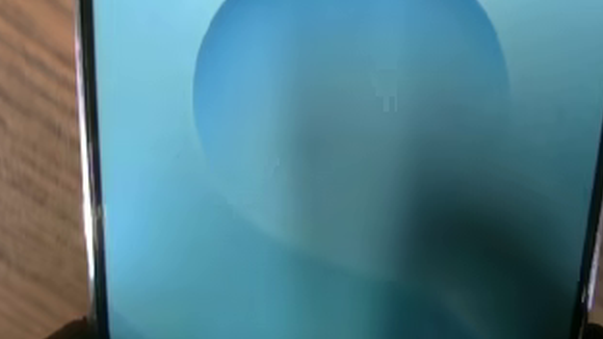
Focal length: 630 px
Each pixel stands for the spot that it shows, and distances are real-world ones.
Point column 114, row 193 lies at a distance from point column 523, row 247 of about 5.1 cm.
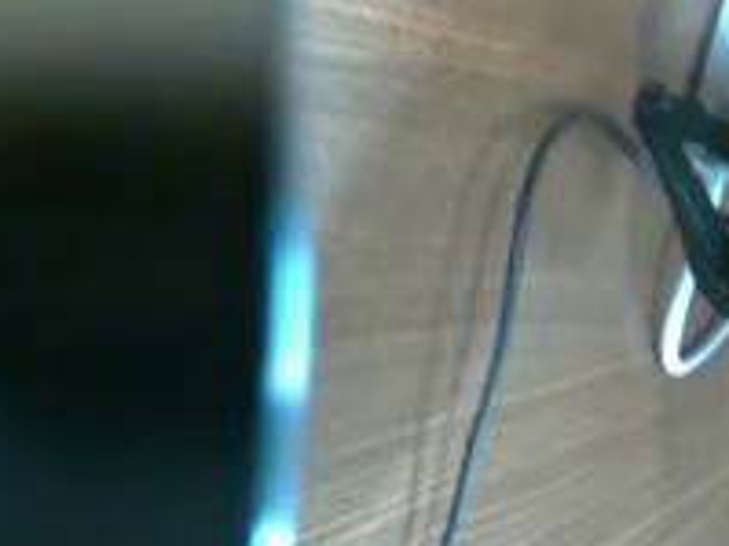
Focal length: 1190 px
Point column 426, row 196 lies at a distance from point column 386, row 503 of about 10.7 cm.
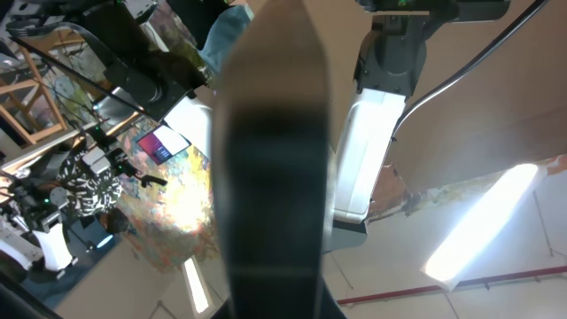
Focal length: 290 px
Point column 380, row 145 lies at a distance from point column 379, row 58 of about 9.8 cm.
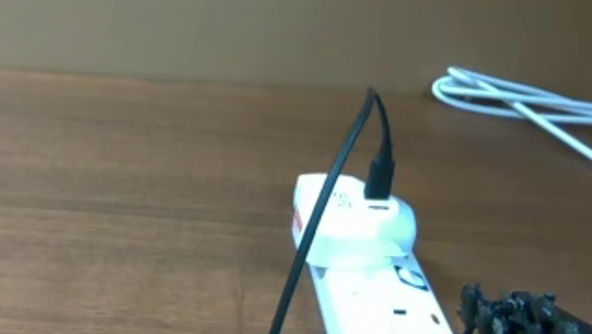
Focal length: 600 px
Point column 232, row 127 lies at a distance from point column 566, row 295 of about 28.6 cm.
